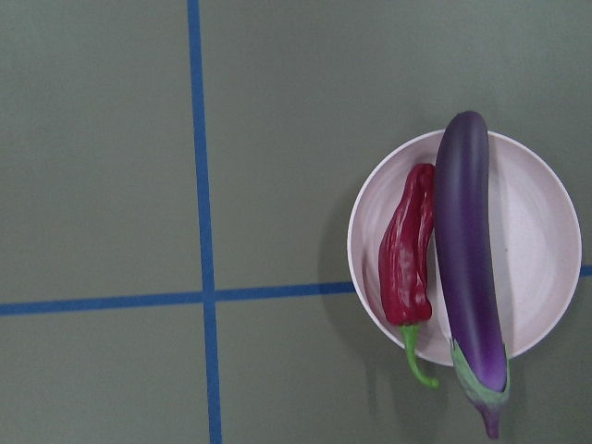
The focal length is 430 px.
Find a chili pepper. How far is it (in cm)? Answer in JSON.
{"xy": [403, 245], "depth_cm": 34.2}
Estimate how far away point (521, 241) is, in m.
0.382
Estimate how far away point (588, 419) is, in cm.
37.9
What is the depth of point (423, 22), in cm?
39.2
